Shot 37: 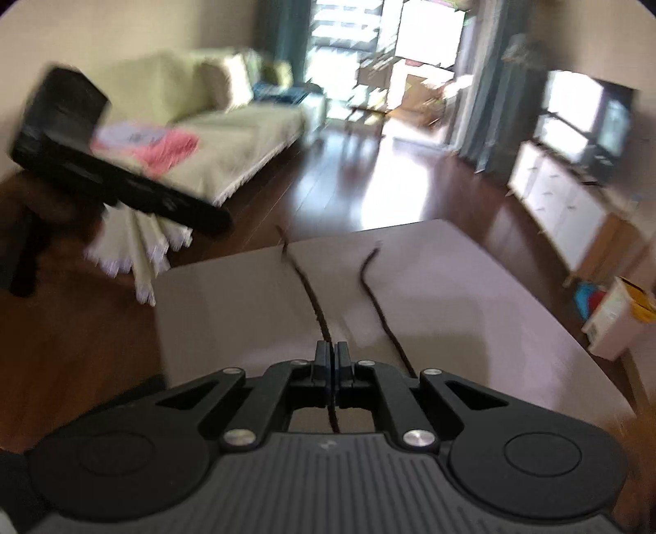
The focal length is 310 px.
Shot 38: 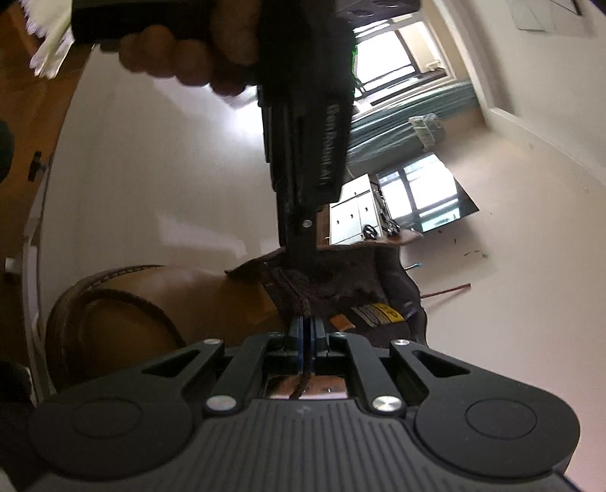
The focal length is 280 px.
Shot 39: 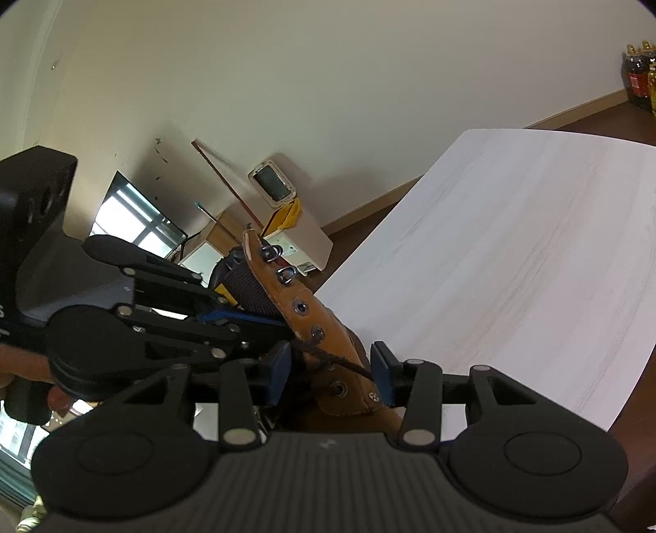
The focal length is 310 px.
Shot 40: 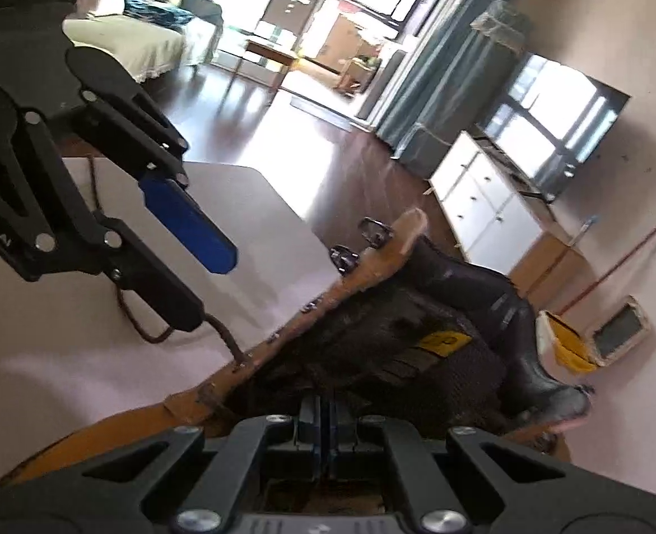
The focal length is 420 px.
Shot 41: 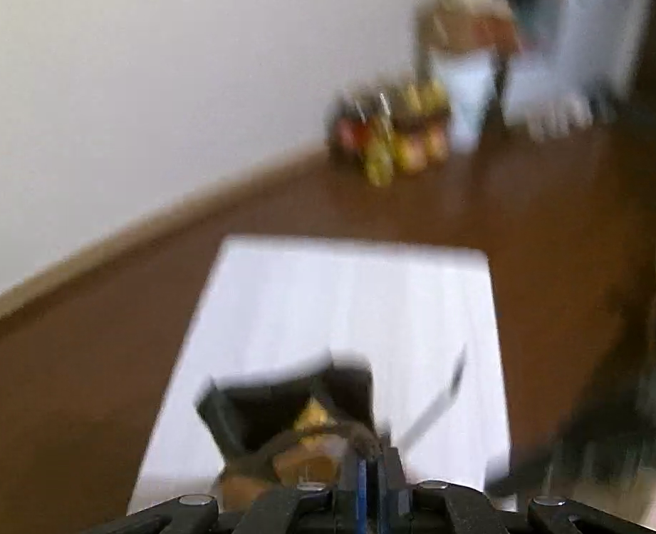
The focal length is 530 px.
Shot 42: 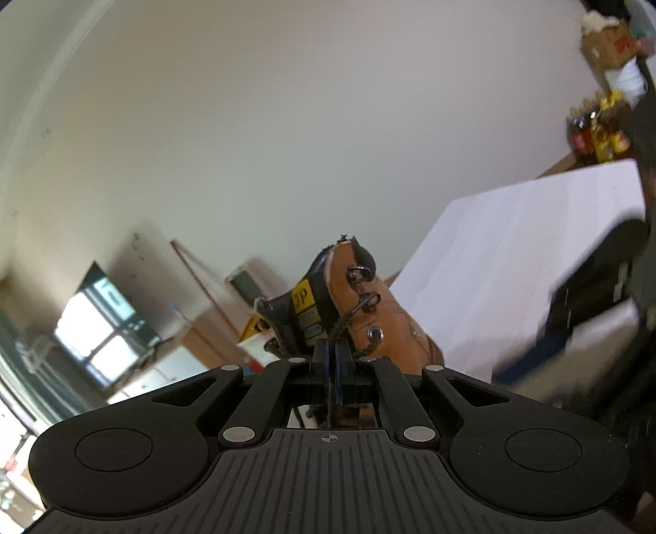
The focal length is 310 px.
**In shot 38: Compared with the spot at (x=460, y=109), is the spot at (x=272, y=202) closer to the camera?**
yes

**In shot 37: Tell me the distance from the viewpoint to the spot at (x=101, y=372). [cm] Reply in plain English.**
About 82.2 centimetres from the camera.

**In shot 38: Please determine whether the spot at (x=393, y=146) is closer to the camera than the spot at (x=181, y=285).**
no

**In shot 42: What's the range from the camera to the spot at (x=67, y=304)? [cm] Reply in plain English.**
218.3 centimetres from the camera.

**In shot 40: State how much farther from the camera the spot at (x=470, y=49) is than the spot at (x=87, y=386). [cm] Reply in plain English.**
Something like 280.5 centimetres.

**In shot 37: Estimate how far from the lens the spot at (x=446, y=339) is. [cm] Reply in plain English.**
The camera is 26.5 centimetres from the spot at (x=446, y=339).

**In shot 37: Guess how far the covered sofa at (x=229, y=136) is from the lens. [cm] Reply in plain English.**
Around 145.9 centimetres.

